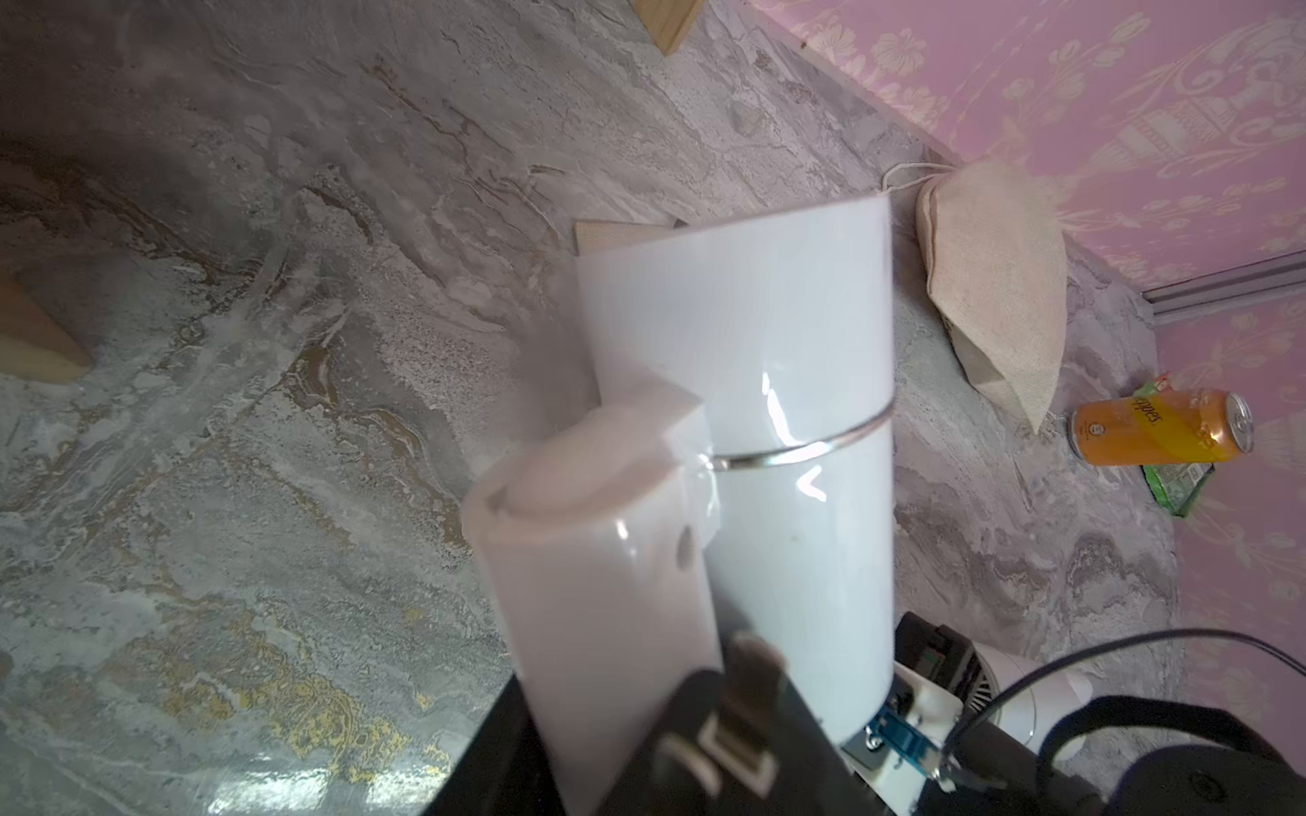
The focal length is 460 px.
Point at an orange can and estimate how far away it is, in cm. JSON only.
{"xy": [1167, 426], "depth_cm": 43.3}
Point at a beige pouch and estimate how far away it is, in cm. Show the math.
Position in the image: (986, 219)
Endpoints: (976, 163), (1023, 418)
Span in the image = √((1023 − 976)² + (418 − 163)²) = 259 px
Physical span ≈ 22.3 cm
Distance = focal length × physical span ÷ span in the image = 460 × 22.3 ÷ 259 = 39.6 cm
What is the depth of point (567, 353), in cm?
28.3
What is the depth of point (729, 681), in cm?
7.0
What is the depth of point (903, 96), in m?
0.47
